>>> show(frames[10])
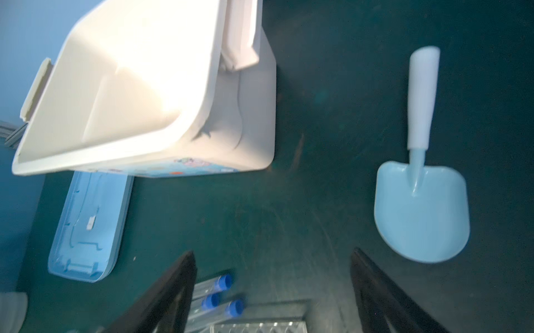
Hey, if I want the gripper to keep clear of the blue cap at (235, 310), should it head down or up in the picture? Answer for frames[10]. Up.
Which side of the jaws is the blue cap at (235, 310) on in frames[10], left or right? Left.
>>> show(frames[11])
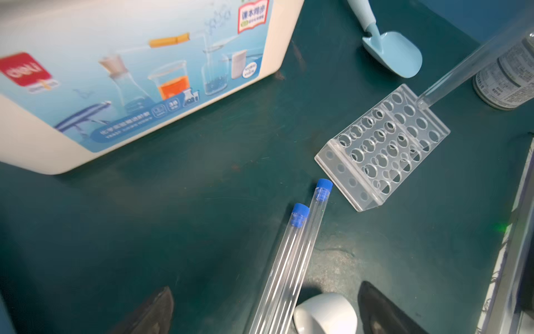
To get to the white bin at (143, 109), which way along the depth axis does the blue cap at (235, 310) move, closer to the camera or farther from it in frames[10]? Farther.
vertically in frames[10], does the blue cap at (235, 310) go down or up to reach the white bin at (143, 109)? Up.
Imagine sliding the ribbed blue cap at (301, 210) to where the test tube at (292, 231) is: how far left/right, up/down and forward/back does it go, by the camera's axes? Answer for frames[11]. Left by 0.8 centimetres, down by 1.9 centimetres and forward by 0.4 centimetres.
